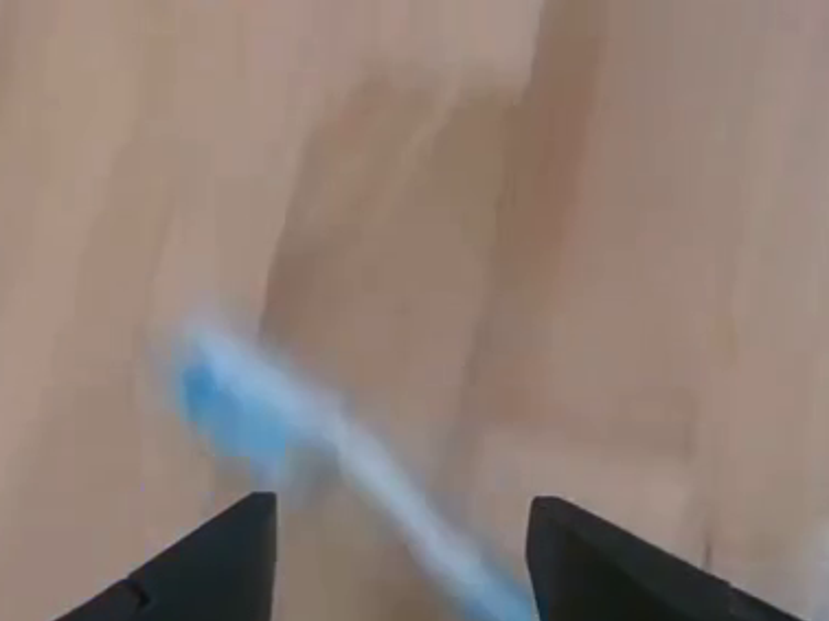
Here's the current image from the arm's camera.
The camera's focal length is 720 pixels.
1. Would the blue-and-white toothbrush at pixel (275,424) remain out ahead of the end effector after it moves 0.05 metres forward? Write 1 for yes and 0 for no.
0
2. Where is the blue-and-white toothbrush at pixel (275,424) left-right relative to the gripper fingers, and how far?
0.025 metres left
